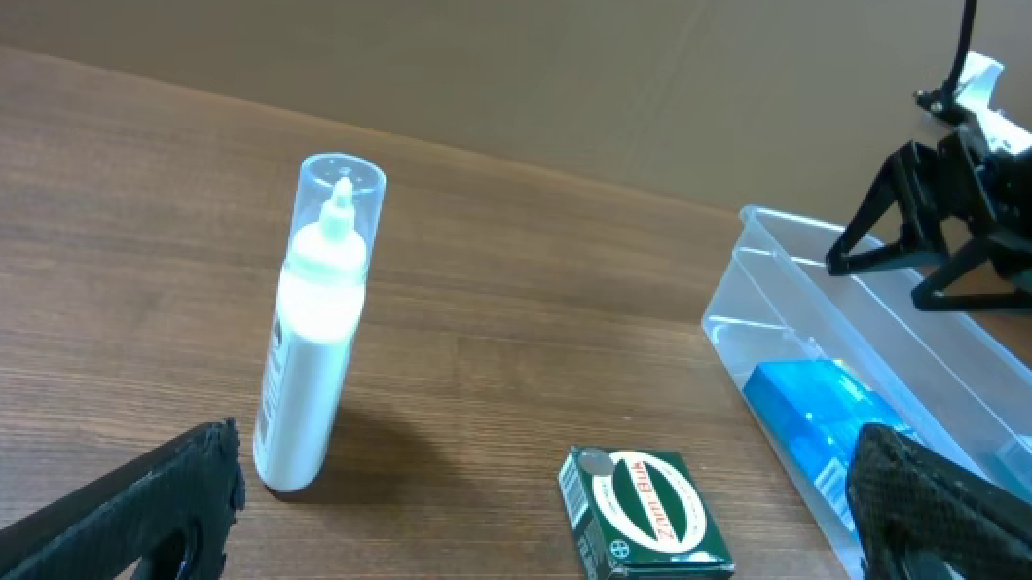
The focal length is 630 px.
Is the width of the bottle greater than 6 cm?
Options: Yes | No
No
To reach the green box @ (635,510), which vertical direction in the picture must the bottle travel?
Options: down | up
down
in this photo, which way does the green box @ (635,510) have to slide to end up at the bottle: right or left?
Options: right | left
left
